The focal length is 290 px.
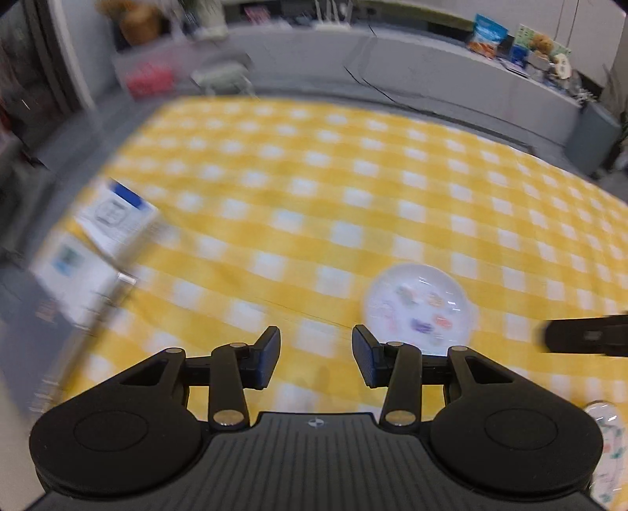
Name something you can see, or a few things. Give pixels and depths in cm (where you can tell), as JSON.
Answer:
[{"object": "small white plate", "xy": [420, 311], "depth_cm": 25.1}, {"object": "yellow-and-white checked tablecloth", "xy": [314, 189], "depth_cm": 34.1}, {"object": "ring binder", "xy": [59, 283]}, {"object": "larger painted plate", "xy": [608, 443]}]

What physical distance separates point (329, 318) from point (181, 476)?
8.51 inches

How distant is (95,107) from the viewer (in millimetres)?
1565

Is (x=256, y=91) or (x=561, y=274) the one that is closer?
(x=561, y=274)

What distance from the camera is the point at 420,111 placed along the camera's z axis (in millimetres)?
1251

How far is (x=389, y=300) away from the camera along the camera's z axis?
0.259m

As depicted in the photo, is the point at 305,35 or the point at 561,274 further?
the point at 305,35

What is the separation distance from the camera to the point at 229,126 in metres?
0.431

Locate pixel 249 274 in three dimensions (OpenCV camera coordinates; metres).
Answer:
(-0.063, 0.011, 0.279)

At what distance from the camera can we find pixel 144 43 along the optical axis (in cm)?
139.6

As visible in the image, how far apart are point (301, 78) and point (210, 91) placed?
58.3 cm

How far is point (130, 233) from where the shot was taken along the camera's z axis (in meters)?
0.279

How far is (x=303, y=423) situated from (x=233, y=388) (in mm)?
23

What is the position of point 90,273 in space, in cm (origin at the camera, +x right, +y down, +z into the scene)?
(-24.3, 1.2, 25.0)

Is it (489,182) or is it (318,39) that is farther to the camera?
(318,39)

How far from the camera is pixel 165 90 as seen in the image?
149.2 cm

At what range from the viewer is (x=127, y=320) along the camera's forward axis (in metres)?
0.249

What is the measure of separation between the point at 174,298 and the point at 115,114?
191.1 cm
